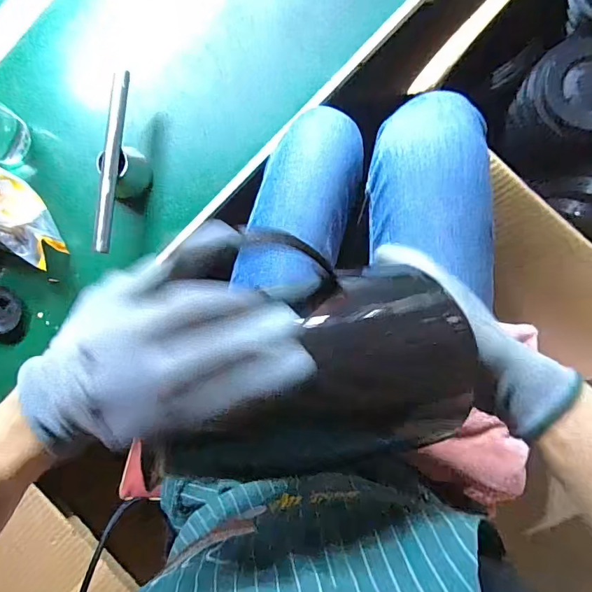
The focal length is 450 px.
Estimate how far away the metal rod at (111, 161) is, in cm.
49.6
